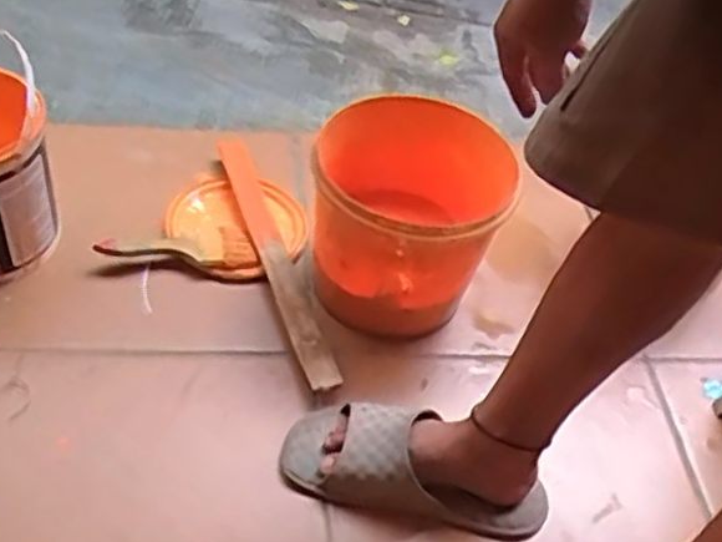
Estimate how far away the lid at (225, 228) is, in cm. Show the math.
Opposite edges: (161, 227), (307, 227)
Actual size ≈ 18.4 cm
Size in the image = 307 - 161 = 146 px
Focal length ≈ 850 px
Depth = focal length * actual size / size in the image = 850 * 18.4 / 146 = 107.1 cm
